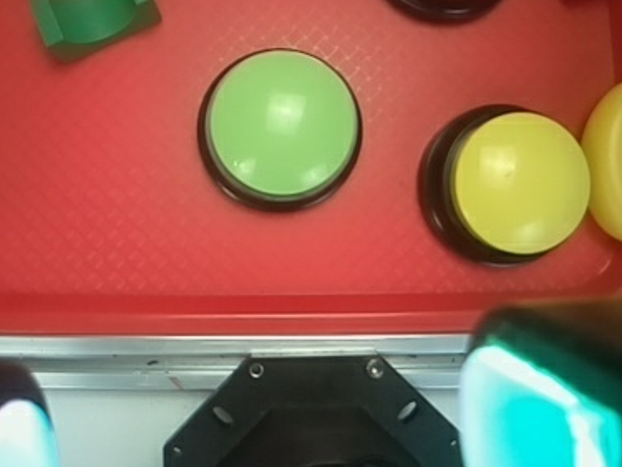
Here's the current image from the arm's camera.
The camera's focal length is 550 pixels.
- The spot at [199, 305] closer than 23 inches to the lens?
- Yes.
- Does the photo show a green curved block?
- Yes.
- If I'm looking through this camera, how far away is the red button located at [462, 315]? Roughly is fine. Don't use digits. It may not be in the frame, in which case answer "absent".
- absent
- How far off is the spot at [53, 15] from whoever took this picture? Roughly is fine. Don't use digits.
- Eleven inches.
- please estimate depth for the yellow button located at [518, 181]
Roughly is fine. Don't use digits. It may not be in the frame, in which case answer "absent".
- Eleven inches.
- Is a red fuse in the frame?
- No.
- How far off is the green button from whoever took this picture? Roughly is fine. Don't use digits. It may not be in the frame, in which case answer "absent".
- Eleven inches.
